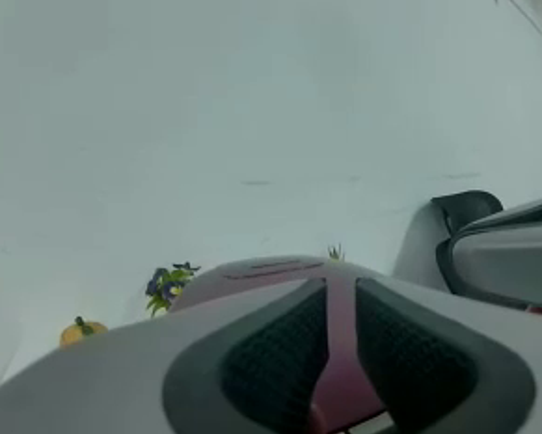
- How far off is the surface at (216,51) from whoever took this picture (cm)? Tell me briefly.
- Around 53.8 centimeters.
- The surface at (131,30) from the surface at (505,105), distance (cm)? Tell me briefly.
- Close to 157.3 centimeters.
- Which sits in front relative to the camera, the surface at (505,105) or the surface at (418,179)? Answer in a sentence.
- The surface at (418,179) is closer to the camera.
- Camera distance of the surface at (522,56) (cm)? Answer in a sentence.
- Its depth is about 105.1 centimeters.
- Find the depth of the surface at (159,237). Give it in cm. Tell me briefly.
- Depth: 58.2 centimeters.
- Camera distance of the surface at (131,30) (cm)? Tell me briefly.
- 47.1 centimeters or so.
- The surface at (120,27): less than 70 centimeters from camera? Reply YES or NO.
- YES
